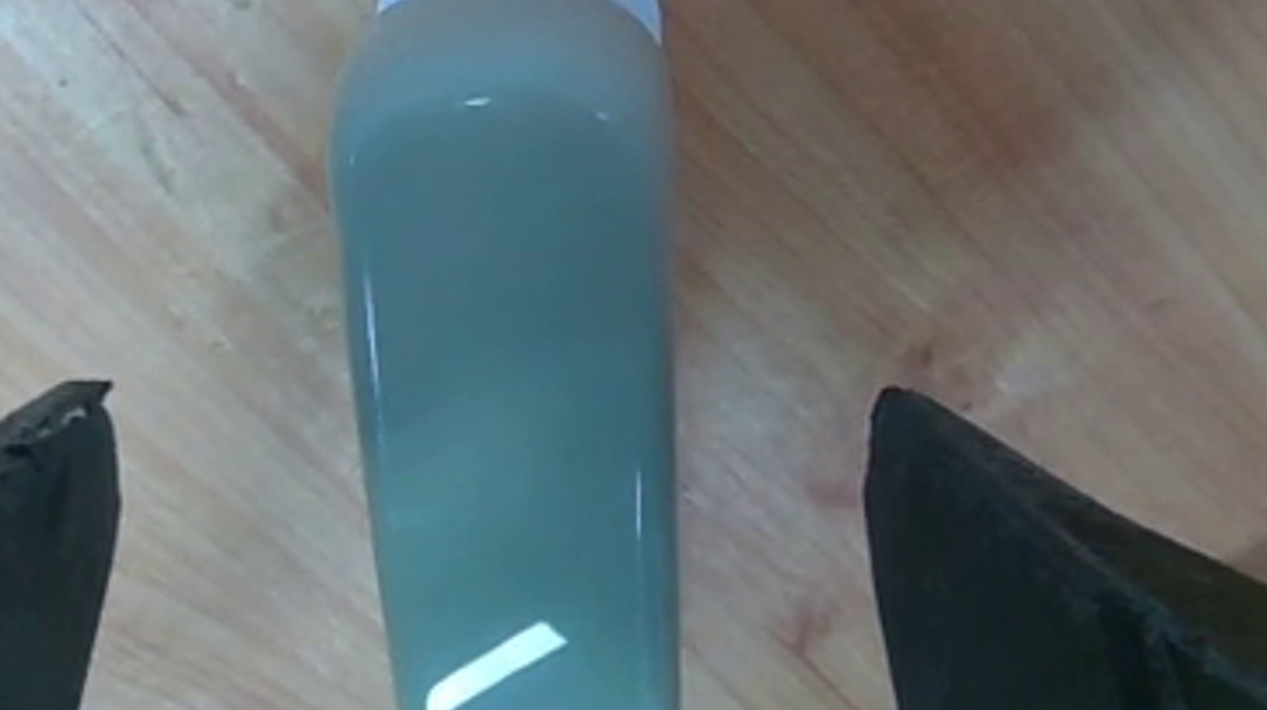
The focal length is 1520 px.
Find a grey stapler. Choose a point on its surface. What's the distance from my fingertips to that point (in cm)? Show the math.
Where the fingertips would meet: pixel (485, 415), depth ~ 14.9 cm
Grey stapler: pixel (505, 540), depth ~ 13.4 cm
Ahead = object depth - fingertip depth = 13.4 - 14.9 = -1.5 cm
Right of the fingertips ~ 0.2 cm
Down from the fingertips ~ 0.9 cm
Distance = sqrt(ahead**2 + right**2 + down**2) = sqrt((-1.5)**2 + 0.2**2 + 0.9**2) = 1.8 cm
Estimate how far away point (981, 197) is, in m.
0.168
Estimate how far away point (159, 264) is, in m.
0.177
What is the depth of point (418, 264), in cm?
12.4
